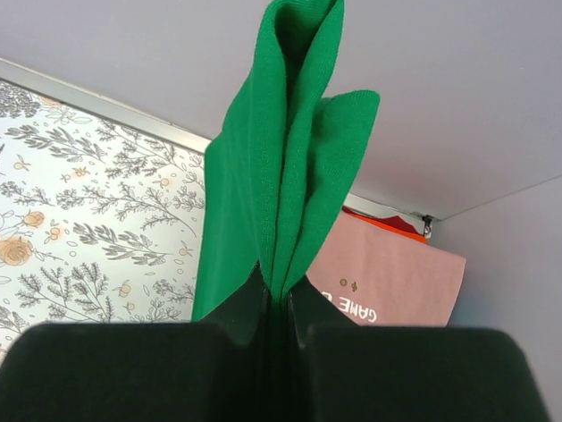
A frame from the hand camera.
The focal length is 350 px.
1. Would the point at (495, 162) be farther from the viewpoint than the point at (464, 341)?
yes
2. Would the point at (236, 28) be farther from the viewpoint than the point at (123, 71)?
no
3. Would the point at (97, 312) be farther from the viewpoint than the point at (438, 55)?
yes
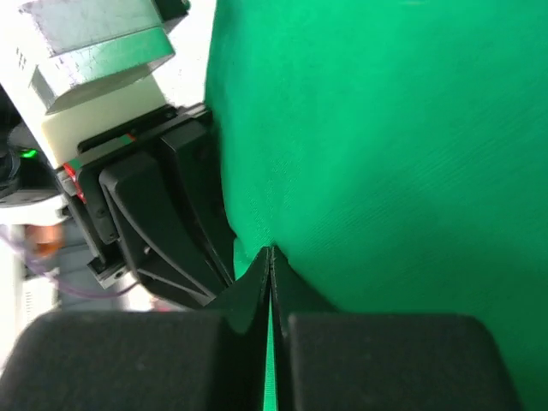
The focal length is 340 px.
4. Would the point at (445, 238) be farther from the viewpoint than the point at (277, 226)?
no
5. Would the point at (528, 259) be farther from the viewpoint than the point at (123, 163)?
no
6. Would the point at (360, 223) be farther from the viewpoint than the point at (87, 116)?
no
